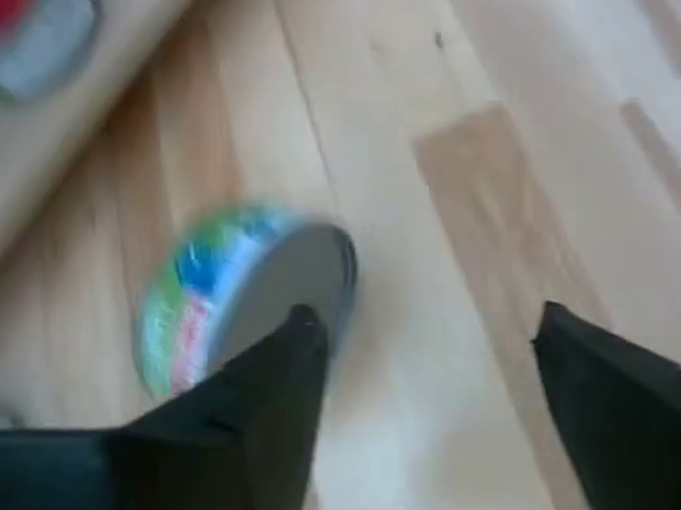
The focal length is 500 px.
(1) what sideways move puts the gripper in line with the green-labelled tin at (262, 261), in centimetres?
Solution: 4.8 cm left
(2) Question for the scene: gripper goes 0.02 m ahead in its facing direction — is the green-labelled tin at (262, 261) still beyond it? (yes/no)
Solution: yes
